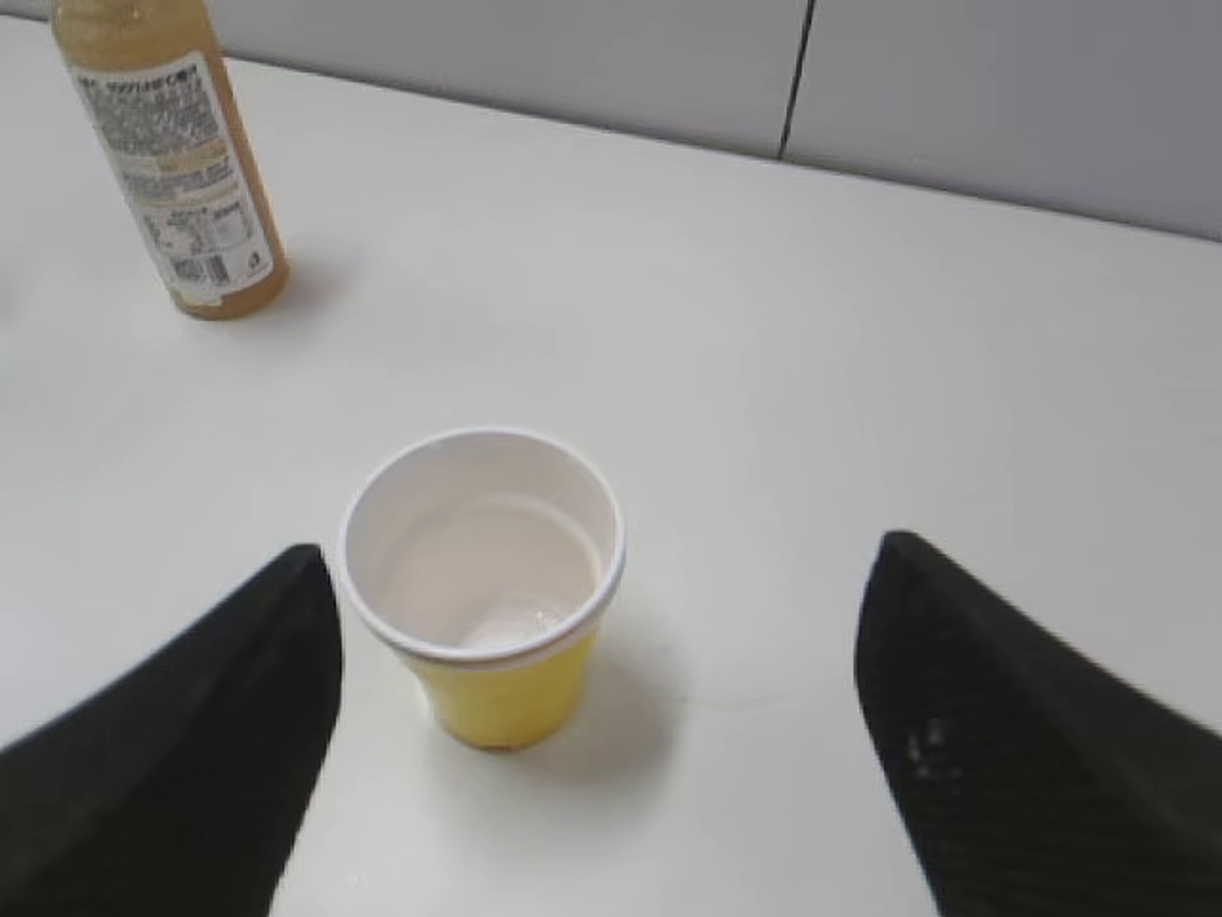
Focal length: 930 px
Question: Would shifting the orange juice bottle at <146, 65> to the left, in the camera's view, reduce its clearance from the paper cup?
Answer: no

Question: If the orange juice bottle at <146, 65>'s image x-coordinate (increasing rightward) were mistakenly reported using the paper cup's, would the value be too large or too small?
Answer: too large

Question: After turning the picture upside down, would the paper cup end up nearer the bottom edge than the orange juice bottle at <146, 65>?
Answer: no

